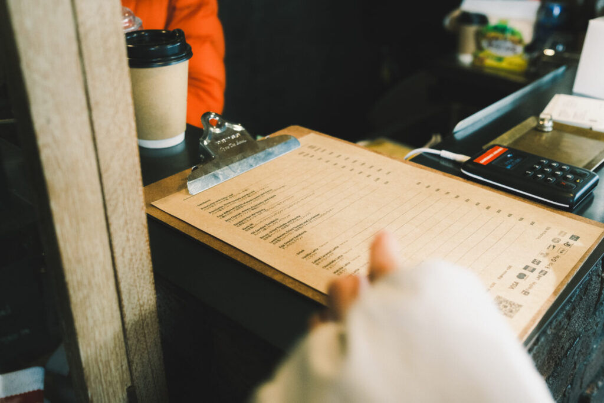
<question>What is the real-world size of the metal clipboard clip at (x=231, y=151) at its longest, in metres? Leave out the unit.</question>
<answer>0.152</answer>
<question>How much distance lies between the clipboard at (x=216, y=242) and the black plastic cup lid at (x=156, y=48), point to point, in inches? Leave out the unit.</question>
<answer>11.1</answer>
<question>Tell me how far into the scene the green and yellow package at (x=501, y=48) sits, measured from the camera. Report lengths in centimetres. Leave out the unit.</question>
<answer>189.6</answer>
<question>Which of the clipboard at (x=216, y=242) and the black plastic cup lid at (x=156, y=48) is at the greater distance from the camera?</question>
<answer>black plastic cup lid</answer>
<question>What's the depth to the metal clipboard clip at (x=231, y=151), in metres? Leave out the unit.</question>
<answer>0.934</answer>
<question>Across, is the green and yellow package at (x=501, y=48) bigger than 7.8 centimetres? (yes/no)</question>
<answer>yes</answer>
